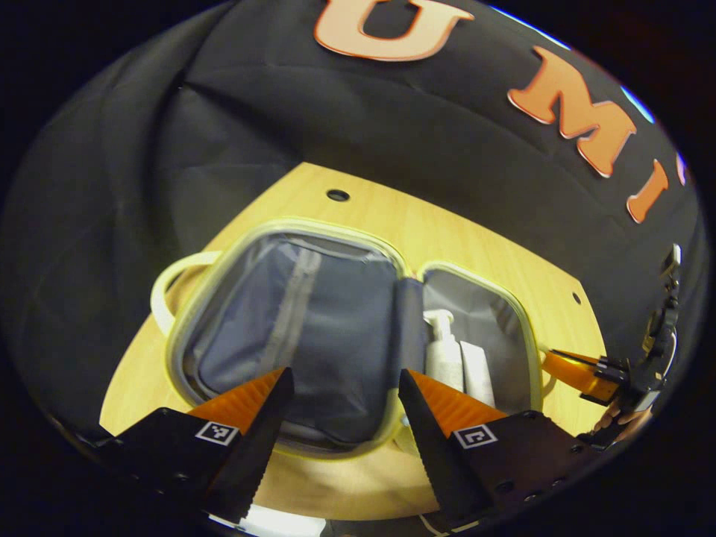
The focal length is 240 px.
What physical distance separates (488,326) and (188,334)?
433 millimetres

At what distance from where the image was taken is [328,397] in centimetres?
19.4

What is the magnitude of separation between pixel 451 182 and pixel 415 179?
3.87 inches

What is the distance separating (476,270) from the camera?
0.500 metres

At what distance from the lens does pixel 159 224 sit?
1.831ft

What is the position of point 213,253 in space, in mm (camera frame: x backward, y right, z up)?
(-269, -187, 23)

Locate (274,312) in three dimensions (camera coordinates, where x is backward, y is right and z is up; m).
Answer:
(-0.249, -0.093, -0.055)

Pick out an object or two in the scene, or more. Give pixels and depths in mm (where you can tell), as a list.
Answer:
- mesh zip pocket (291, 321)
- looped handle (168, 276): 216 mm

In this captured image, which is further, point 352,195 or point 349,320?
point 352,195

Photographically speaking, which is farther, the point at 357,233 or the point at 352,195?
the point at 352,195

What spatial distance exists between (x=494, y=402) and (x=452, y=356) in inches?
4.48

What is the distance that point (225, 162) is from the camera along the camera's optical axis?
580mm

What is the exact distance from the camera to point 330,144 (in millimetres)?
547

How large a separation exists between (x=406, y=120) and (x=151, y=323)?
0.640 metres

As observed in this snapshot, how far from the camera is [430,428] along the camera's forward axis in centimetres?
7.7

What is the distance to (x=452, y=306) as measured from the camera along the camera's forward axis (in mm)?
382

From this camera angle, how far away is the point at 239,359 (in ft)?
0.650

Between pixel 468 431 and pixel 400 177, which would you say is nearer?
pixel 468 431
